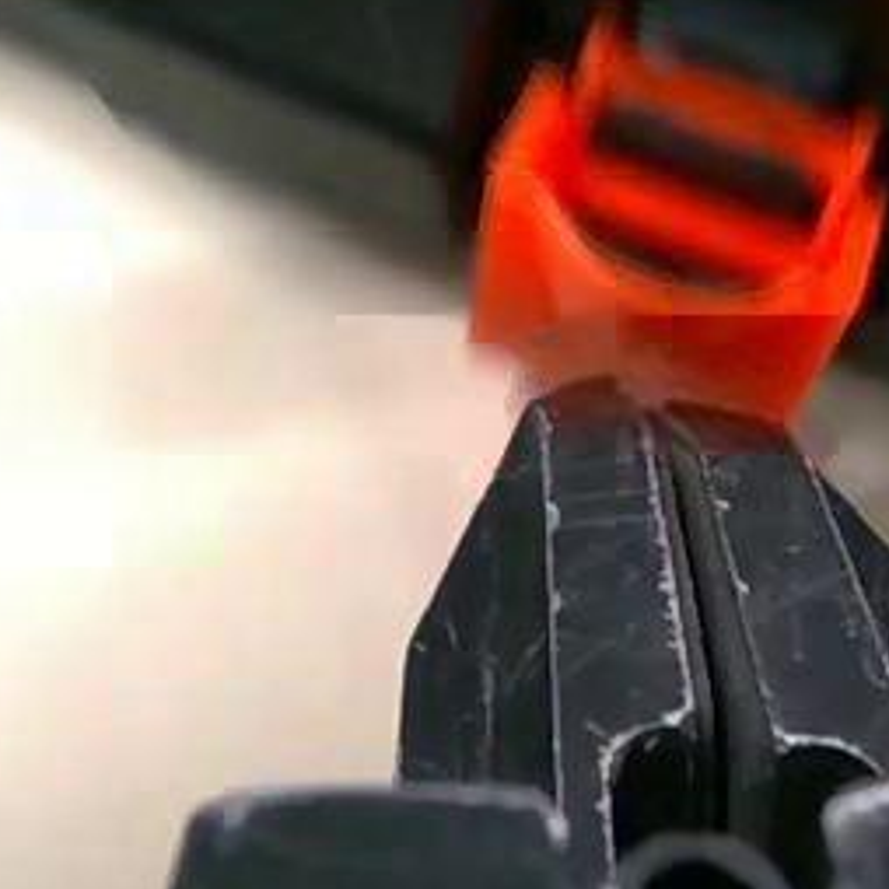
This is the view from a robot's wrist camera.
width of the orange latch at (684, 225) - 3 cm
